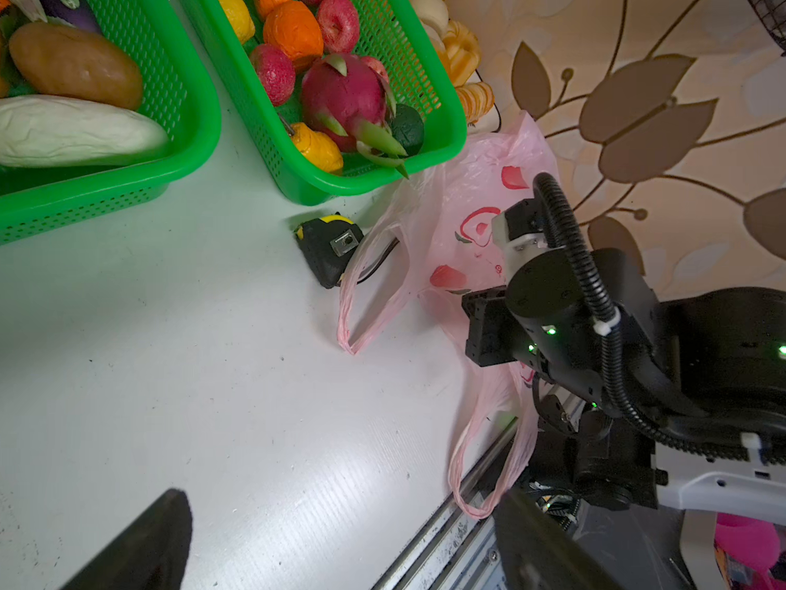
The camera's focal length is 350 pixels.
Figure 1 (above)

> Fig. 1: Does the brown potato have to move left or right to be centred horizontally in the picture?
right
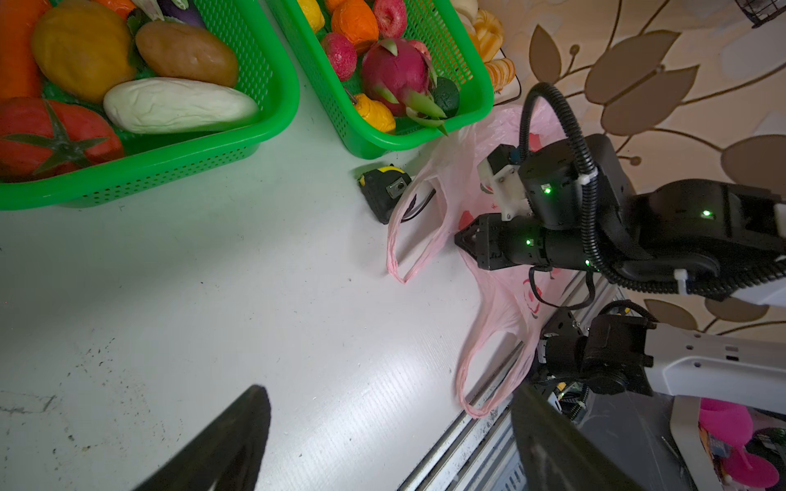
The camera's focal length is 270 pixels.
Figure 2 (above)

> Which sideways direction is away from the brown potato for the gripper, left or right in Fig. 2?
right
